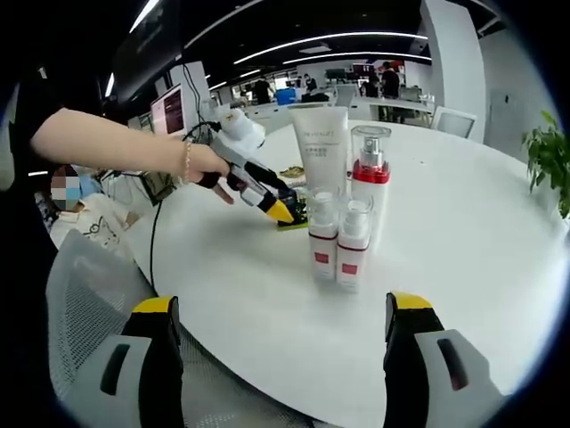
> Tell me the distance from the viewpoint to point column 329, row 85. Round it. Tell me briefly.
The range from the camera to point column 329, row 85 is 169 inches.
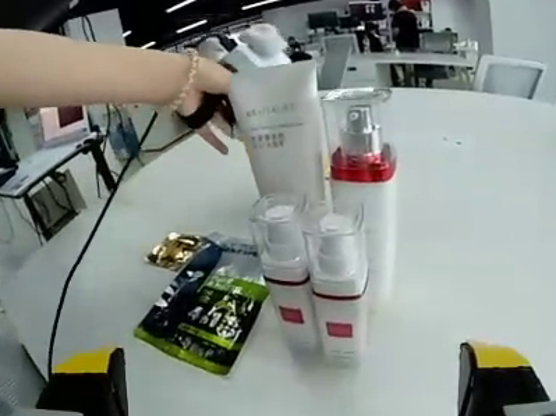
> Tell me the distance from the viewpoint to point column 245, row 110. Round it. Tell me briefly.
The range from the camera to point column 245, row 110 is 7 inches.
